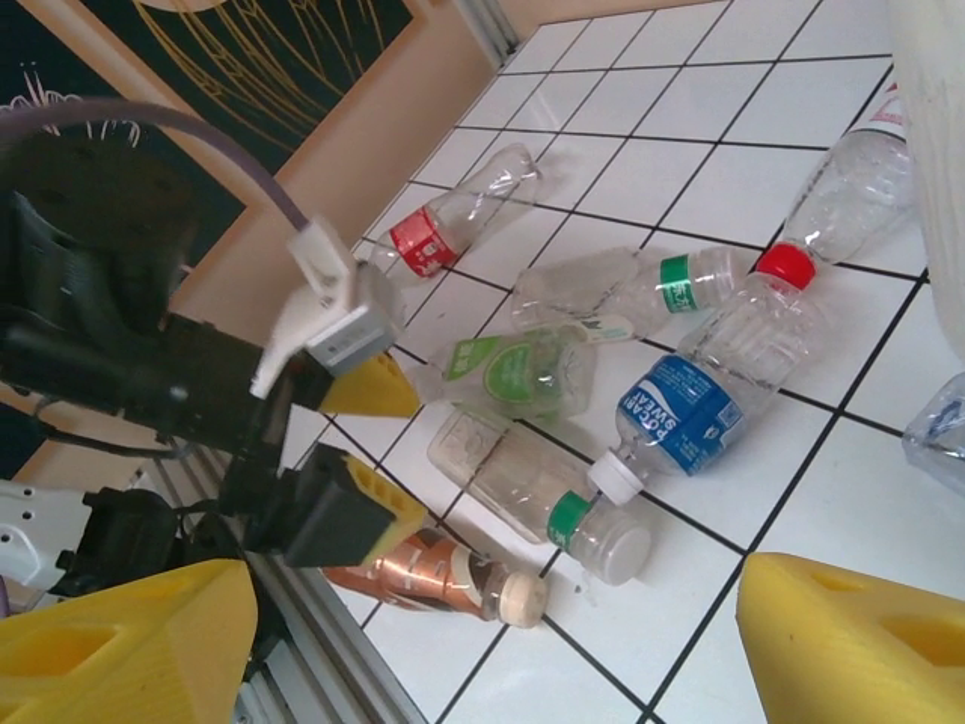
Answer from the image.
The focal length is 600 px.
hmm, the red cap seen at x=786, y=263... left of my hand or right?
right
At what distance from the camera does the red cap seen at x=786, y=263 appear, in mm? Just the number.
365
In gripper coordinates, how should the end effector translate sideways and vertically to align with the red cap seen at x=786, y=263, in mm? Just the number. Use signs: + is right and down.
(185, 33)
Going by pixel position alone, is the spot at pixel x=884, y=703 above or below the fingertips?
below
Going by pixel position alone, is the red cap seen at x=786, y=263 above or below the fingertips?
above
